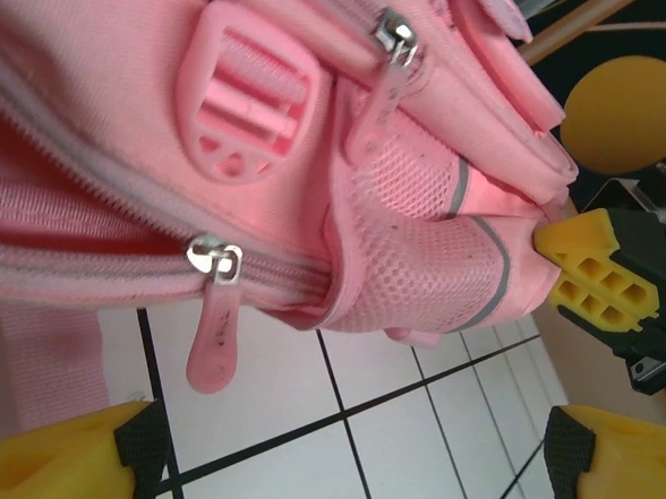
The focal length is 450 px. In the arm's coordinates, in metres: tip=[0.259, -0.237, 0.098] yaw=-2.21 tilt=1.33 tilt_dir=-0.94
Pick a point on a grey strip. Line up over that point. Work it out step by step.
Grey strip: at (488, 309)
Spot straight below the gripper: (127, 497)
Gap right in the image ≈ 0.079 m
Gap up in the image ≈ 0.073 m
Image right, in the arm's axes = (cos(yaw), sin(yaw)) = (cos(-2.21), sin(-2.21)) = (-0.597, -0.803)
Image up, in the arm's axes = (-sin(yaw), cos(yaw)) = (0.803, -0.597)
Move = gap right * image right + gap up * image up = 0.079 * (-0.597, -0.803) + 0.073 * (0.803, -0.597) = (0.011, -0.107) m
New position = tip + move = (0.259, -0.237) + (0.011, -0.107) = (0.270, -0.344) m
Length of the move = sqrt(0.011^2 + (-0.107)^2) = 0.108 m
Lined up already (within 0.02 m)? 0.108 >= 0.02, so no
